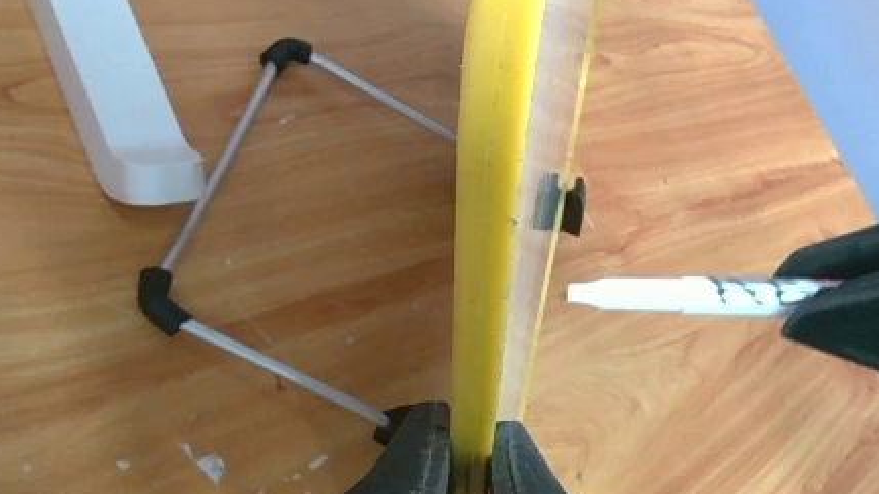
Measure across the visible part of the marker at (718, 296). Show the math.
Physical size ≈ 6.0 cm
Edges: (566, 296), (808, 296)
Size in the image = 808 − 566 = 242 px
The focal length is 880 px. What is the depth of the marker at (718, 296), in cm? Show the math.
Depth = focal length × physical size / size in the image = 880 × 6.0 / 242 = 21.8 cm
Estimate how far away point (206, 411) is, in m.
0.302
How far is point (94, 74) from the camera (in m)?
0.308
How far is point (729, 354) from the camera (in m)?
0.512
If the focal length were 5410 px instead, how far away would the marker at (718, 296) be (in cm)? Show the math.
Depth = focal length × physical size / size in the image = 5410 × 6.0 / 242 = 134.1 cm
